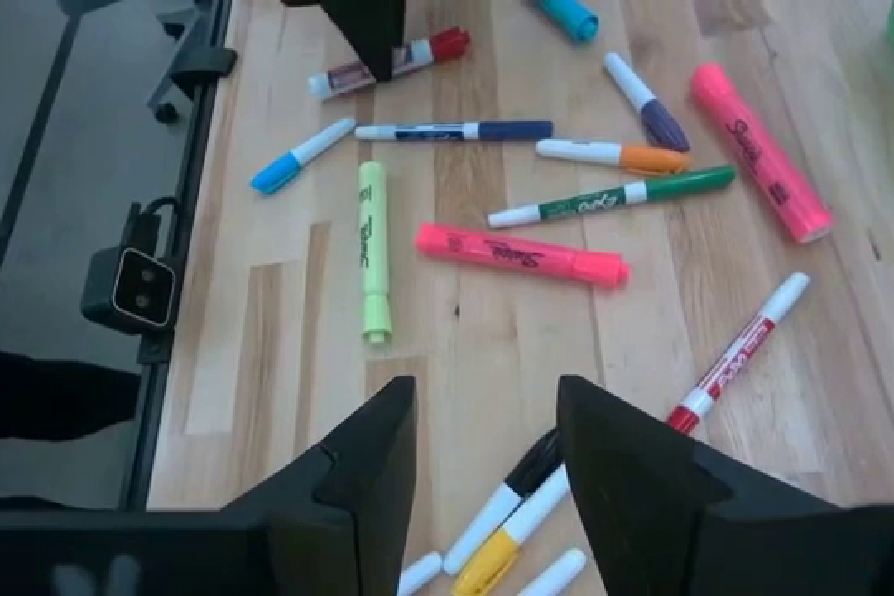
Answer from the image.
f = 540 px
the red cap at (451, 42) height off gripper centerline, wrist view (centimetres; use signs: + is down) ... -9
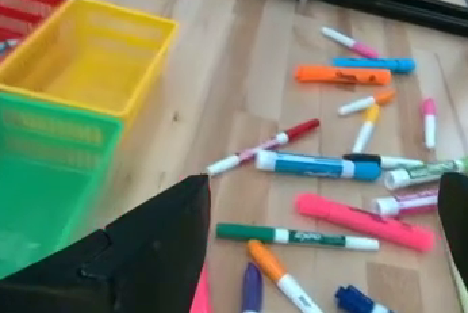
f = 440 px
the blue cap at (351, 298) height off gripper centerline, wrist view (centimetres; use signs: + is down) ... 18
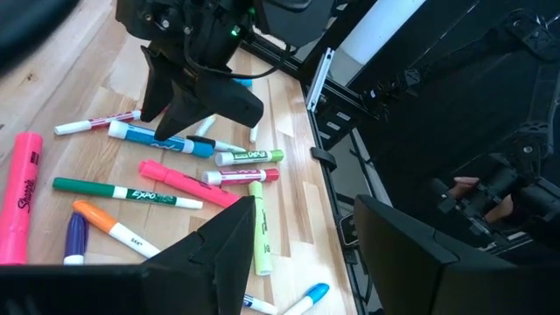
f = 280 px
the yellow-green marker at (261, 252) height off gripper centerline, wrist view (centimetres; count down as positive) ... 15
